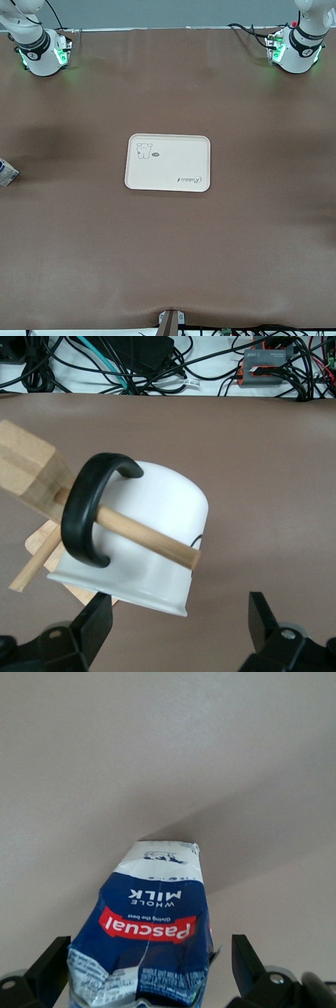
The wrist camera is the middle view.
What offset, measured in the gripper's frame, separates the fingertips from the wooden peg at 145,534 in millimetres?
Left by 14 millimetres, up by 52 millimetres, back by 31 millimetres
